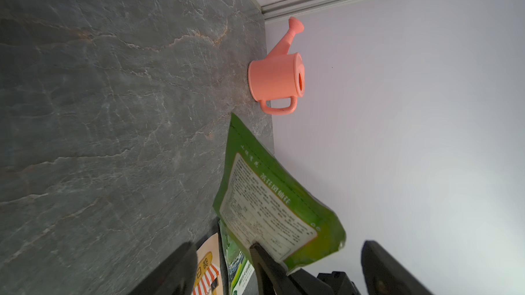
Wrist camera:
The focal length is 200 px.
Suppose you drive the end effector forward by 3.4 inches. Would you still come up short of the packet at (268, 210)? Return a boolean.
False
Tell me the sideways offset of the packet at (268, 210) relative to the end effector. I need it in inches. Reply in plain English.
0.2 inches left.
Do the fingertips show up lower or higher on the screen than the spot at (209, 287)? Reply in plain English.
The fingertips are higher in the camera image.
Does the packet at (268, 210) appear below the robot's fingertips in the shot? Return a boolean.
False.
